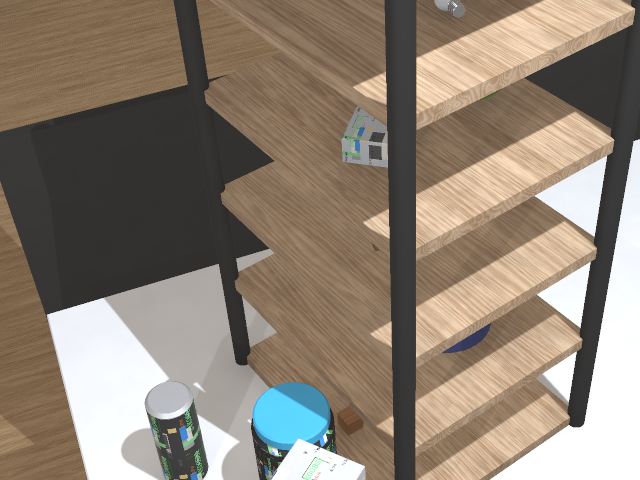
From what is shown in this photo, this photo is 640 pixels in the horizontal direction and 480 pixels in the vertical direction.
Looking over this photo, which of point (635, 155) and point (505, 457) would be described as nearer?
point (505, 457)

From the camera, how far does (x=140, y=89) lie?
10.176 feet

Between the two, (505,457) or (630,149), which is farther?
(505,457)

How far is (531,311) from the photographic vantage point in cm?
115.8

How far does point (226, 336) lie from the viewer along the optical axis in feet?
4.47

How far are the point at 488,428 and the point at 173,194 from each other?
629 millimetres

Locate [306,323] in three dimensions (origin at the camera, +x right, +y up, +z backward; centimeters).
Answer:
(-1.5, -9.5, -116.6)

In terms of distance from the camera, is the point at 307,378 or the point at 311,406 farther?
the point at 307,378

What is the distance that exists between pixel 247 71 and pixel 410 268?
34.0 centimetres

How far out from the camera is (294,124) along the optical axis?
0.99 metres

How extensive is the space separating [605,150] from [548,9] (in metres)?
0.15

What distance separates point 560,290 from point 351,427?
0.38m

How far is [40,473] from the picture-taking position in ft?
6.75

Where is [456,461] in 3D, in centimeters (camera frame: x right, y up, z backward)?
(15.6, -25.4, -117.4)

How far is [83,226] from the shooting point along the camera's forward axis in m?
1.54

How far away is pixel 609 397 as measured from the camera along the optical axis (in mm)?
1248

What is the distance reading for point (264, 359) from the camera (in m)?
1.31

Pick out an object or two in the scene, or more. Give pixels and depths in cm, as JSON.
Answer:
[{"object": "cube", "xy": [349, 421], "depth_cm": 119.8}]
